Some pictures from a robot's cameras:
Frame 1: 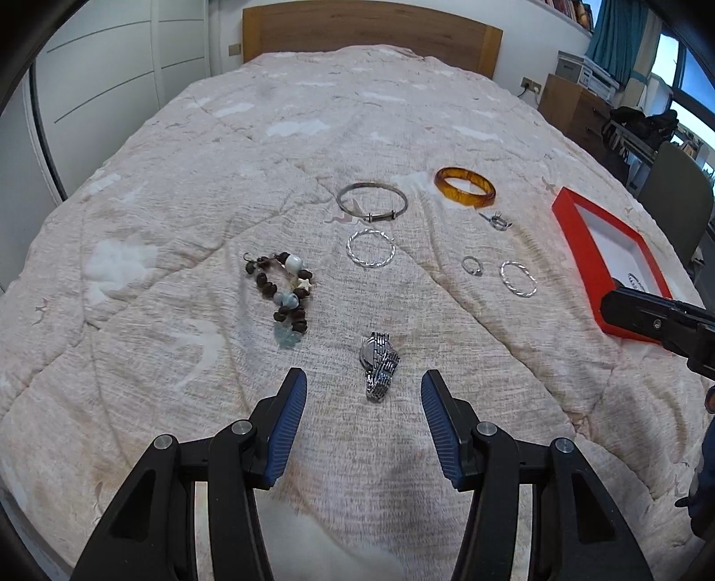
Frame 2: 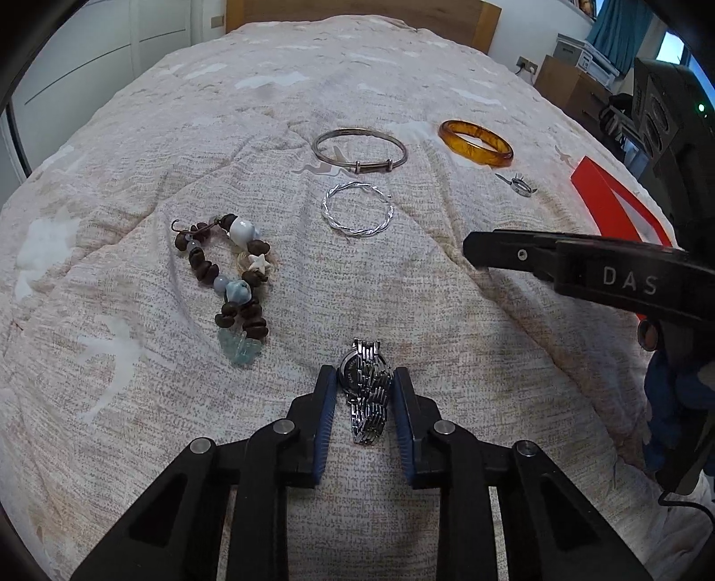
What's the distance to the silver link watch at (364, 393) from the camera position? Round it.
approximately 10 cm
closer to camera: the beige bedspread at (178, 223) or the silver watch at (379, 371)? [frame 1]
the silver watch
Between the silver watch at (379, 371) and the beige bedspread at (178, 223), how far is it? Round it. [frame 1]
approximately 22 cm
